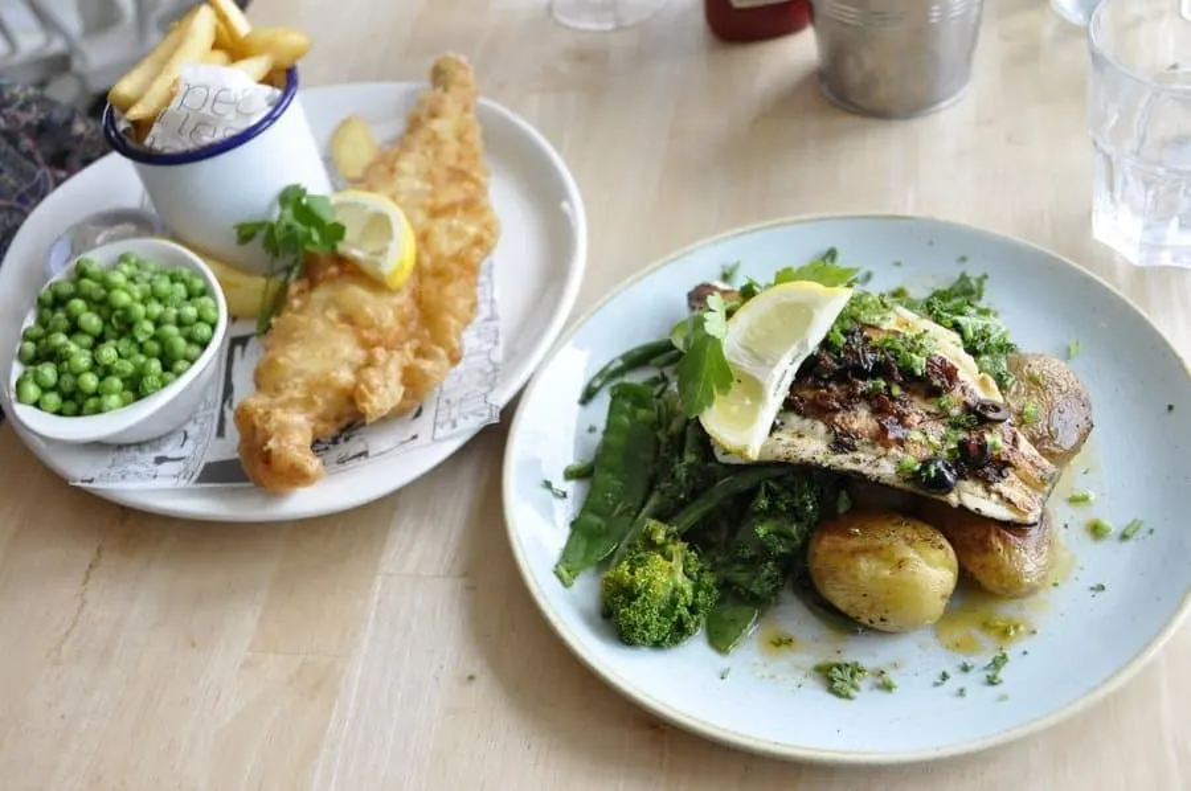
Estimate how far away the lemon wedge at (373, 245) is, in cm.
71.7
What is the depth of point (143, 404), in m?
0.674
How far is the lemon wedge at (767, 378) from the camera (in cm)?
59.0
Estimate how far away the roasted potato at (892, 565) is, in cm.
55.7
